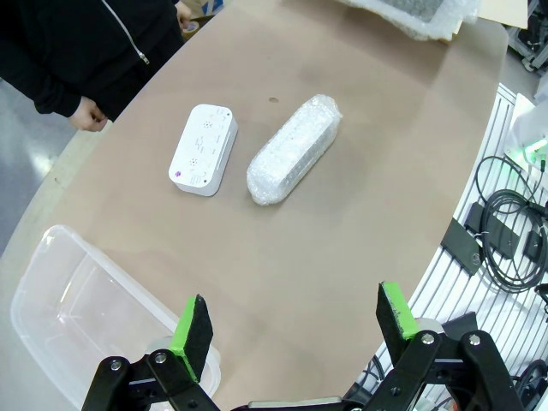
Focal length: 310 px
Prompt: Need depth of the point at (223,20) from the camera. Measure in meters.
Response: 0.568 meters, roughly.

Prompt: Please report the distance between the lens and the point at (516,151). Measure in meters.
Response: I'd estimate 0.597 meters.

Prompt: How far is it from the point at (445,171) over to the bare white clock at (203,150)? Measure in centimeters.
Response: That's roughly 39.3 centimeters.

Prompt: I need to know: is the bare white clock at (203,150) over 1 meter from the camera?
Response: No.

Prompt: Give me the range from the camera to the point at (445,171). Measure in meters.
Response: Close to 0.462 meters.

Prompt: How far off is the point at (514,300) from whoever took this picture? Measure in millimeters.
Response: I'd estimate 529 millimeters.

